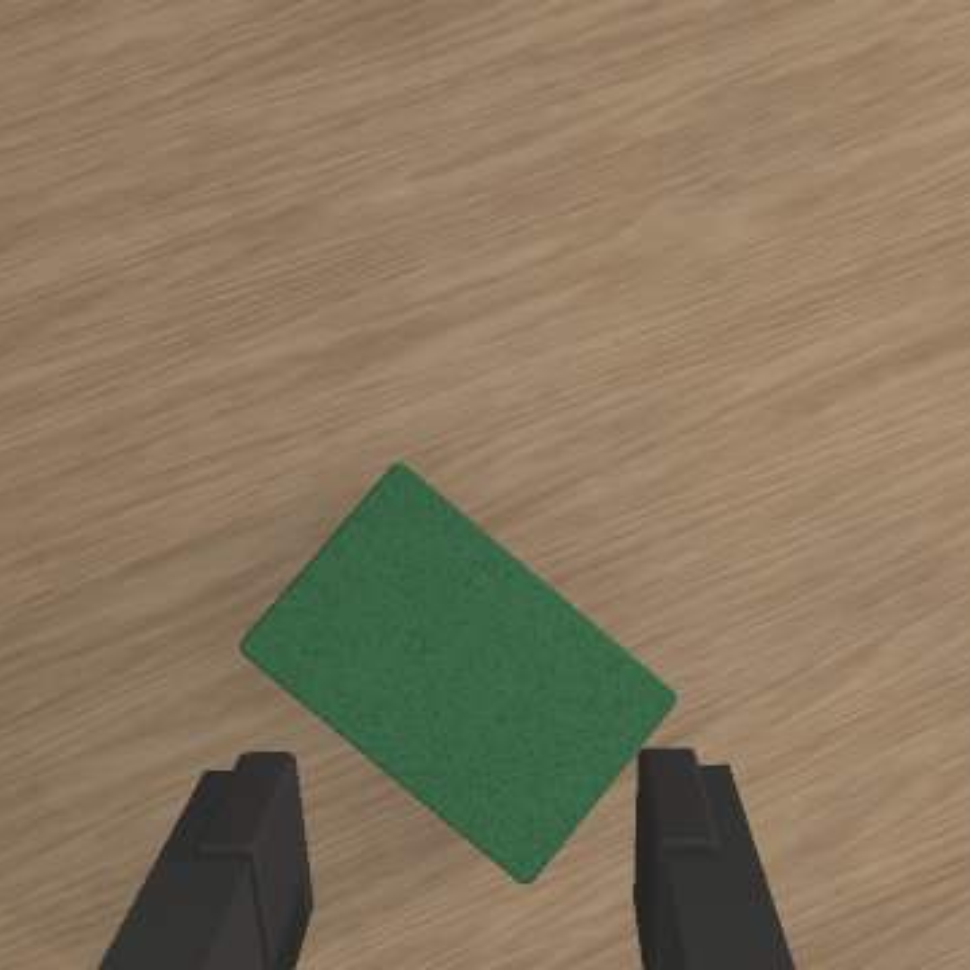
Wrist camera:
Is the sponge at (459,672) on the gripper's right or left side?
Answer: Left.
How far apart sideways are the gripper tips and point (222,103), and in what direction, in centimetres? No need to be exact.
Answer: Left 9 cm.
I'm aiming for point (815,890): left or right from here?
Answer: Right.
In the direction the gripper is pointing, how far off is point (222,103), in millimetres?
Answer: 229 mm.
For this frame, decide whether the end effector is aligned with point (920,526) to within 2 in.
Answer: No.
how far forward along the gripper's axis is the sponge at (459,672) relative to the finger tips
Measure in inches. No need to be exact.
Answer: 5 in.
